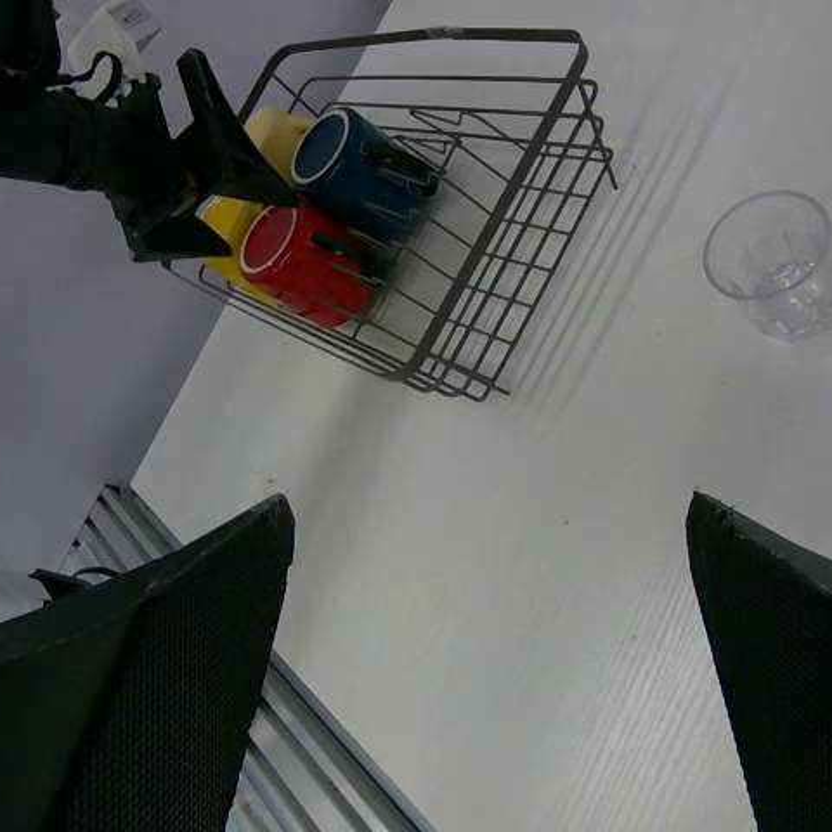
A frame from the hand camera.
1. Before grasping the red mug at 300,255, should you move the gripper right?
No
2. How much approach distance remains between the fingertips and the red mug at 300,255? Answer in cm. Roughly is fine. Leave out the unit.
37
